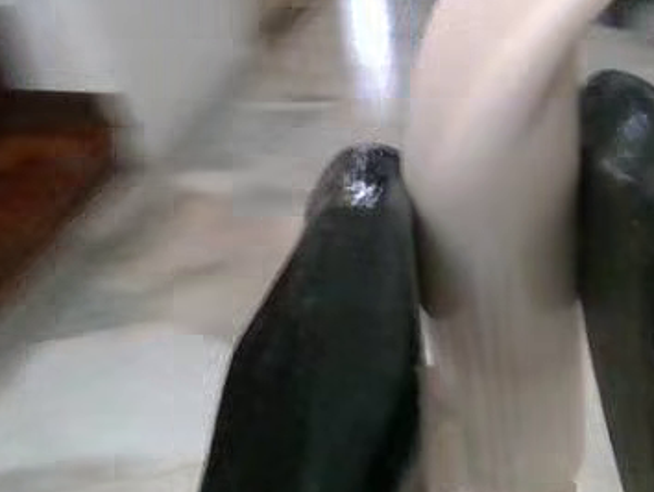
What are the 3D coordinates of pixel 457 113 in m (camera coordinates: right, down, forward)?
(0.013, -0.013, 0.074)

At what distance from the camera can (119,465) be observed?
39.93 inches

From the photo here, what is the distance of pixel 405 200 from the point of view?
0.08 metres

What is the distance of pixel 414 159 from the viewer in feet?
0.26

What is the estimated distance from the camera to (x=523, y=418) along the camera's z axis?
3.92 inches

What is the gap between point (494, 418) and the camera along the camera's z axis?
100mm

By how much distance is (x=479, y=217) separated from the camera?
2.96 inches

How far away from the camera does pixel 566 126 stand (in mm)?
71

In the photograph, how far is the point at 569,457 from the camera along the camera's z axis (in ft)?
0.39

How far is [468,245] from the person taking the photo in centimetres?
7.8
